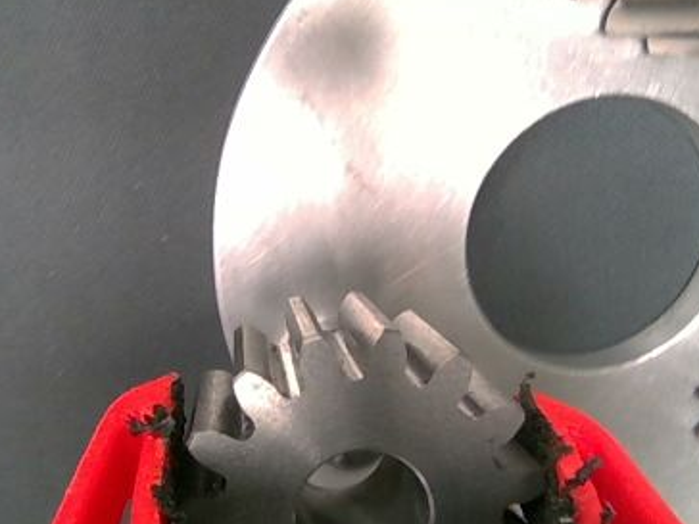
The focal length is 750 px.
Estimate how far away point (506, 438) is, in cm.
8.3
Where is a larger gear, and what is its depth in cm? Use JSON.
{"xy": [373, 471], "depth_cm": 9.3}
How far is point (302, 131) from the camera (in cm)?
13.1
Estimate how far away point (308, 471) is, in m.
0.082
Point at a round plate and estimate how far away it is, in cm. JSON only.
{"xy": [438, 35], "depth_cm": 12.9}
